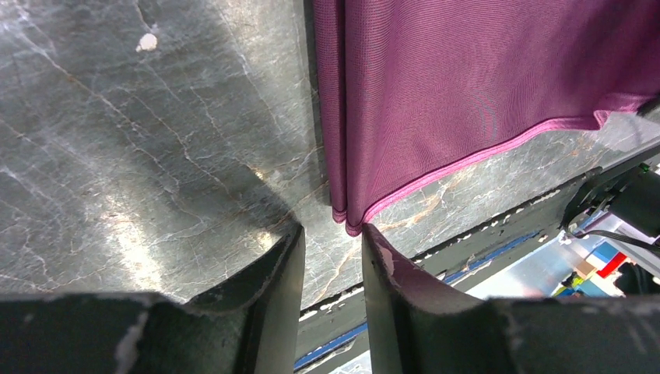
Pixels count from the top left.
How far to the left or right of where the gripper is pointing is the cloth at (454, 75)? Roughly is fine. The off-center distance of the cloth at (454, 75) from the gripper centerline is 0.05 m to the right.
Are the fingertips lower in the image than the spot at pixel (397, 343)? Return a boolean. False.
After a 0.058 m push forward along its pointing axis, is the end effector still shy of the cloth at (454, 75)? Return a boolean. false
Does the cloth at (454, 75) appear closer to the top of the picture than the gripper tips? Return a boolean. True.
